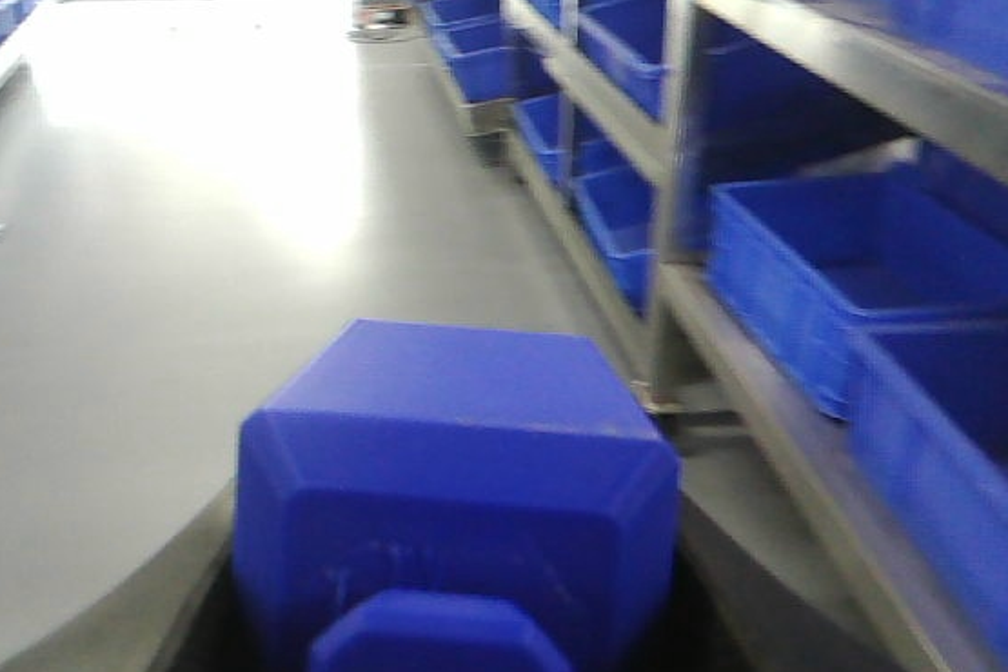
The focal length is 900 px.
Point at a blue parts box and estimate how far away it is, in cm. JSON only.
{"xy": [794, 302], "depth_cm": 116.1}
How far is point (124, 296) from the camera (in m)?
2.276
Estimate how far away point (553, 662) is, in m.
0.080
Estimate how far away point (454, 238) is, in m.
2.533
